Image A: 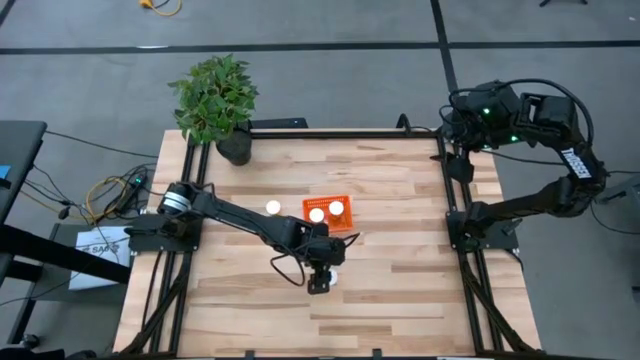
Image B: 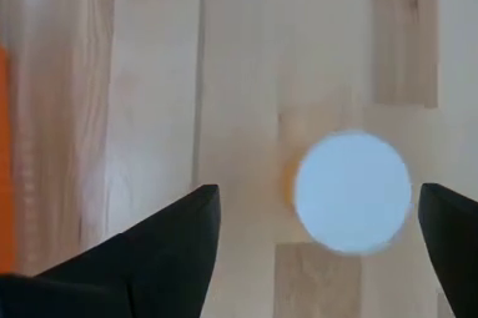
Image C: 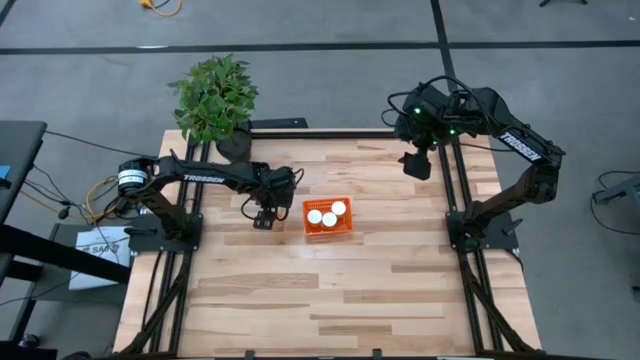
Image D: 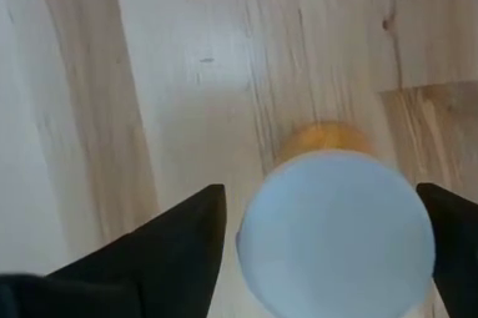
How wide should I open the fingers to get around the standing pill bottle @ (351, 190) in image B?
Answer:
45 mm
